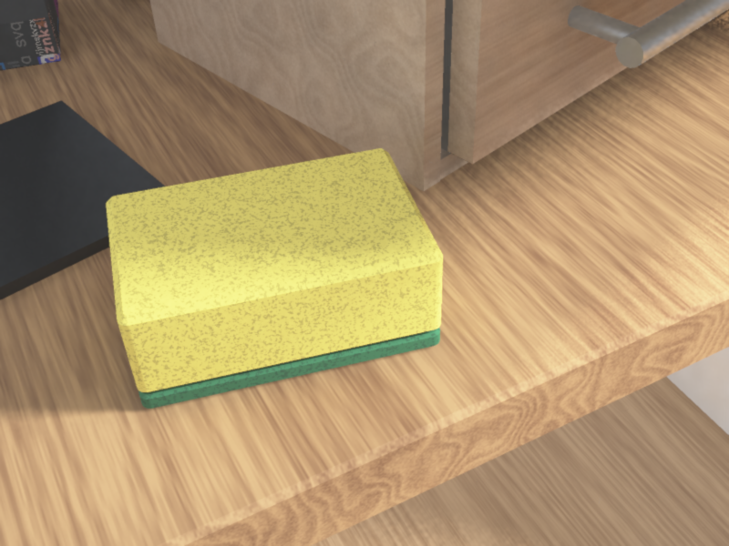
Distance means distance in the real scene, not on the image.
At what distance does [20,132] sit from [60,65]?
64 millimetres

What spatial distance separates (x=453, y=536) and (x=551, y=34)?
926mm

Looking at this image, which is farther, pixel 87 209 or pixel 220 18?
pixel 220 18

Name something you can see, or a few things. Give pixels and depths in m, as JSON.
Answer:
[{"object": "sponge", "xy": [272, 276], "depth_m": 0.246}]

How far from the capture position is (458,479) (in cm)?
121.2

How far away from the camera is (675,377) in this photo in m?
1.316

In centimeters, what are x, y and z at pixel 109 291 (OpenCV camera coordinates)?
(-8.4, 0.6, 29.7)

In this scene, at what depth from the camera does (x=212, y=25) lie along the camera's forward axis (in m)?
0.386

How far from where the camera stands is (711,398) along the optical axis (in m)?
1.259

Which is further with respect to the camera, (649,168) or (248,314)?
(649,168)

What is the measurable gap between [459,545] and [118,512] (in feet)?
3.162

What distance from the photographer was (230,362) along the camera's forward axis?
0.254 metres

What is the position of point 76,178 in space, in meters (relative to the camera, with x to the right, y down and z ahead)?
(-0.108, -0.035, 0.338)

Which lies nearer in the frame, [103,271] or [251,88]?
[103,271]

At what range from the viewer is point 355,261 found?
249 mm

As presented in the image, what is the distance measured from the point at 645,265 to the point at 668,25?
0.276 ft

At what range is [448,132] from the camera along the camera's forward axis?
0.328 m

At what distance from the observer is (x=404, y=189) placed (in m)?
0.273
